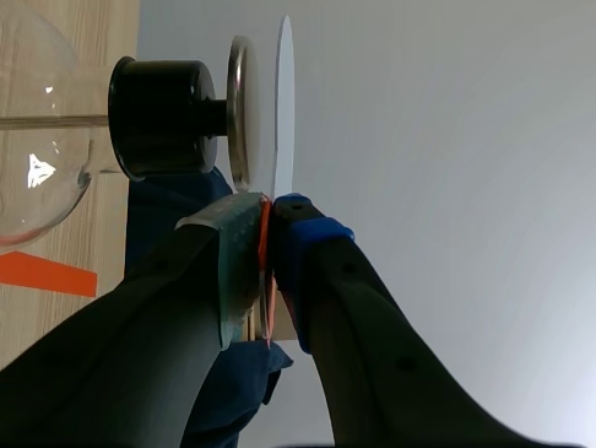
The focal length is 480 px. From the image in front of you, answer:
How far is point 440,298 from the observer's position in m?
1.081

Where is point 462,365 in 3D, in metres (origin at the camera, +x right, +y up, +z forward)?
(0.414, -0.353, 1.202)

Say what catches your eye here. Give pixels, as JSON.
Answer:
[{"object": "flat white round disc", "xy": [285, 103]}]

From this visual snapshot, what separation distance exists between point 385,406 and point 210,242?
1.98 inches

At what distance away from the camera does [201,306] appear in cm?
9.4

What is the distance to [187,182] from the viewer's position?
0.578 m

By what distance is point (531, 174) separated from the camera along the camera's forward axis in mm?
913

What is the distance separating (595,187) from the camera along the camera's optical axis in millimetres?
929

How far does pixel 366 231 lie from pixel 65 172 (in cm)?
85.8

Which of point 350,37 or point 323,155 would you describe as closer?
point 350,37

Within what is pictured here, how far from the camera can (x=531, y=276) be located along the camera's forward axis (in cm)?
104.8

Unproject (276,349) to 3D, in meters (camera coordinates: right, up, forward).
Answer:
(-0.025, -0.150, 0.586)

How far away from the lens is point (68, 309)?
0.345 metres

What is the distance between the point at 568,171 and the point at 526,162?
9.0cm

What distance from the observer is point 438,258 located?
1.019 meters

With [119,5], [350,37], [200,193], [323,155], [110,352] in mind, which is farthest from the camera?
[323,155]

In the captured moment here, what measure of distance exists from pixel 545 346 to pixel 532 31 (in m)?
0.770

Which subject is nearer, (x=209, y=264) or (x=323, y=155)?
(x=209, y=264)
